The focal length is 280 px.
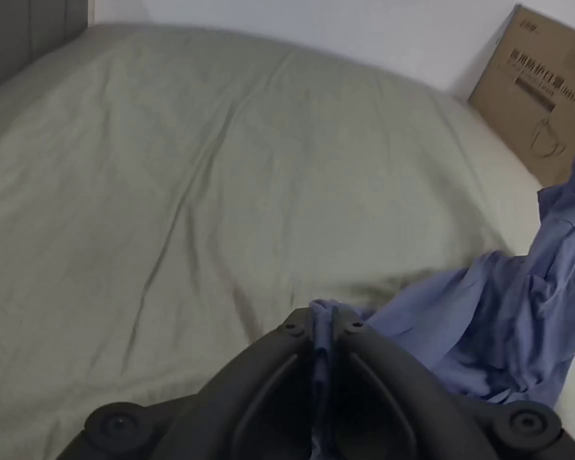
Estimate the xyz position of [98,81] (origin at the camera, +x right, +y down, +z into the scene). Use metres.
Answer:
(-0.372, -0.265, 0.420)

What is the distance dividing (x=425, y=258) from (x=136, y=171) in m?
0.372

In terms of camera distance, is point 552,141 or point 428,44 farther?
point 428,44

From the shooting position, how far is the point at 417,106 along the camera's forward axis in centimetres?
68.7

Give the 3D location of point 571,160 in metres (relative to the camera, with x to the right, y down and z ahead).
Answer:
(0.810, -0.173, 0.521)

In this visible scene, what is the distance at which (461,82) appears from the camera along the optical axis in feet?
2.952

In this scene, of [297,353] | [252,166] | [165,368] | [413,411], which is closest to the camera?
[413,411]

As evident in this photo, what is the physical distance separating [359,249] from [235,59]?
552 mm

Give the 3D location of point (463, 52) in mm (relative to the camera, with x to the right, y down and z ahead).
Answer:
(668, -669, 799)

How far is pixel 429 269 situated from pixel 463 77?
39.94 inches

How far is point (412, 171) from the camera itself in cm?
45.1

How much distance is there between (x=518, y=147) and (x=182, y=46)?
1086 mm

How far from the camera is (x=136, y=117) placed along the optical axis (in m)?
0.375

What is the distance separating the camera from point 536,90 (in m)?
0.618

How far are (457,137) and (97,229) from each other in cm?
77.8

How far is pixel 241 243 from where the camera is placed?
0.946 feet

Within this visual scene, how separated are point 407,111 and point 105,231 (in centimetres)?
69.0

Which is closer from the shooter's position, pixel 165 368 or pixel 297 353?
pixel 297 353

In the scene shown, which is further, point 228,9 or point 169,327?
point 228,9

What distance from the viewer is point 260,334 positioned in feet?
0.770

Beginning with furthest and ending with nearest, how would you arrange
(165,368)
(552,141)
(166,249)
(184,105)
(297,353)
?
(552,141) → (184,105) → (166,249) → (165,368) → (297,353)

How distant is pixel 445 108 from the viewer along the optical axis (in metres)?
0.766

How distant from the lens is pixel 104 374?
0.180 meters
